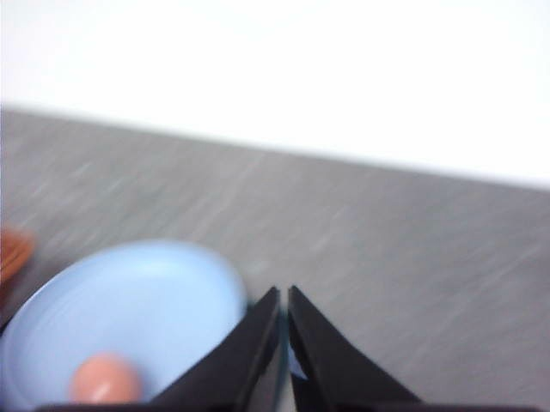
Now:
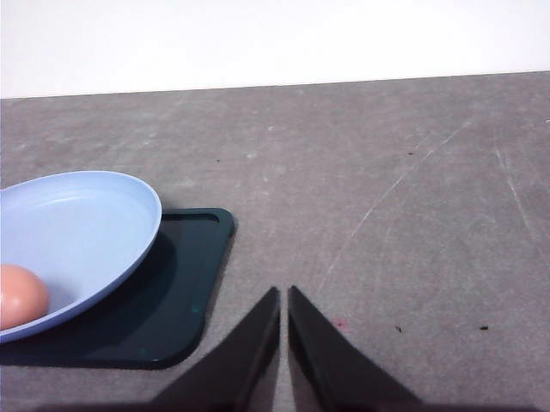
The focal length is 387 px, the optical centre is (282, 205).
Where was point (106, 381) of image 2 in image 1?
out of view
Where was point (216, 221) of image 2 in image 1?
hidden
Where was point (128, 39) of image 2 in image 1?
[222, 98]
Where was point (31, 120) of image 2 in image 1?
[121, 156]
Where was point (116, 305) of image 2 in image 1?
hidden
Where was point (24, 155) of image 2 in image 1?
[114, 199]
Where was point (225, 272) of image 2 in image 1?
hidden
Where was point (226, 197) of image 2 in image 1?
hidden
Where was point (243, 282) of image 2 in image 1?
hidden
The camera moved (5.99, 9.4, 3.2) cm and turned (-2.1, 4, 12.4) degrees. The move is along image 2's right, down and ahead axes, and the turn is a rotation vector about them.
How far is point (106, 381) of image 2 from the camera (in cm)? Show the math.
Match in image 1: out of view, so can't triangulate
Depth by eye ~ 23.4 cm
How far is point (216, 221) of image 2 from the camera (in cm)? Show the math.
Match in image 1: hidden, so can't triangulate
Depth by eye ~ 35.7 cm
